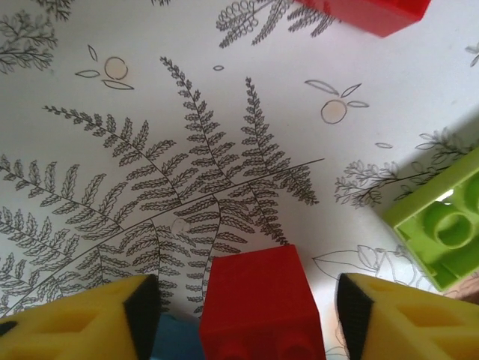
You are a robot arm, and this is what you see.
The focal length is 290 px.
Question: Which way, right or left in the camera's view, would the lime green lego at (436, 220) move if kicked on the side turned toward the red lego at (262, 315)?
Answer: Right

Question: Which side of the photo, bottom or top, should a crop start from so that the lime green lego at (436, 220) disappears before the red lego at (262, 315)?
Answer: Top

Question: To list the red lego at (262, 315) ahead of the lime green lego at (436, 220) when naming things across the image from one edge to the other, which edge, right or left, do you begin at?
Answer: Left

